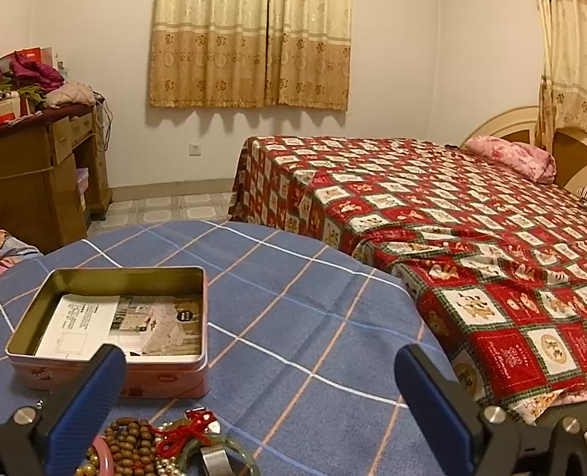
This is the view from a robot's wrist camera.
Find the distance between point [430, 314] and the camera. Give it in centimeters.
44.8 cm

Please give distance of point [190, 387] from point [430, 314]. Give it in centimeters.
35.9 cm

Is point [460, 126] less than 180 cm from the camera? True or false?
False

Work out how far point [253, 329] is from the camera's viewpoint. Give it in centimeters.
34.8 cm

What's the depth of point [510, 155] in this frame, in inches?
64.6 in

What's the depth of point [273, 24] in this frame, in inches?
78.1 in

